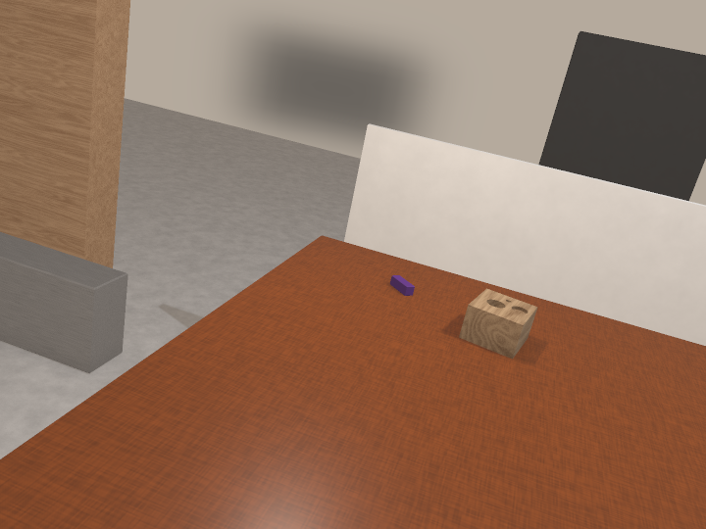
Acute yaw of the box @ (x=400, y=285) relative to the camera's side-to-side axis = 60 deg
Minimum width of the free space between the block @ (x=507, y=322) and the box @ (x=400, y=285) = 0.12 m
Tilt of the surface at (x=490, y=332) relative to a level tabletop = 90 deg
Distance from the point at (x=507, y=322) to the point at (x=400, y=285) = 0.24 m
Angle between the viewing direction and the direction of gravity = 70 deg
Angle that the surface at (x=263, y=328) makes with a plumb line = 90 deg
